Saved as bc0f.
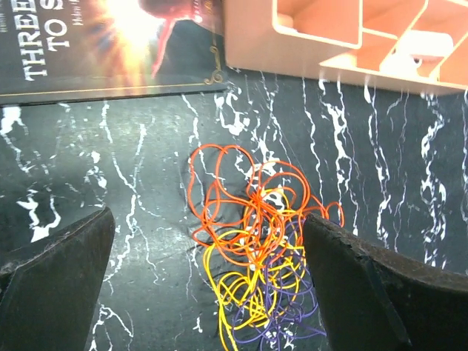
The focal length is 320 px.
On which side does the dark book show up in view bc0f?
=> left
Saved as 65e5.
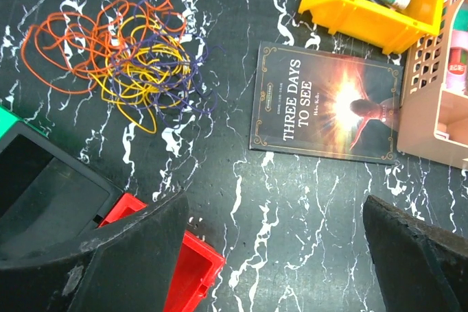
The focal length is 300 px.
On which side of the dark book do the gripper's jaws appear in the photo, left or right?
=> left
